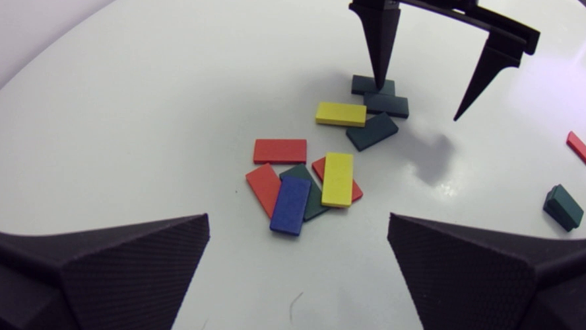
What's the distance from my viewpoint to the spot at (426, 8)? Approximately 19.7 cm.
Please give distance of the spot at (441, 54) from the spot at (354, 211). I get 22.3 cm.
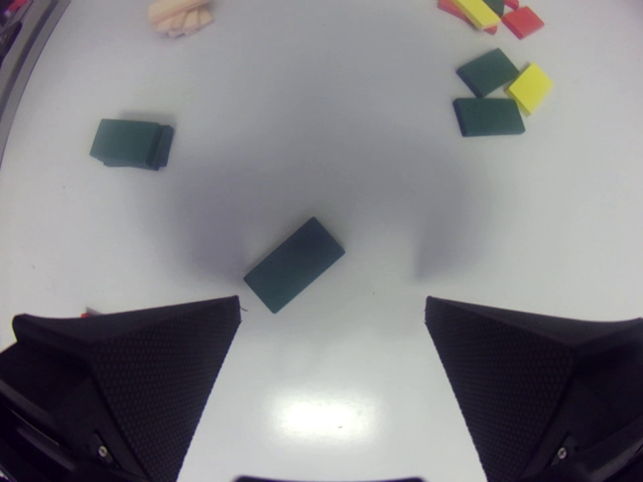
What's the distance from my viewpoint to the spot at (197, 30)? Approximately 14.2 cm.
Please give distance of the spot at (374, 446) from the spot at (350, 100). I get 18.1 cm.
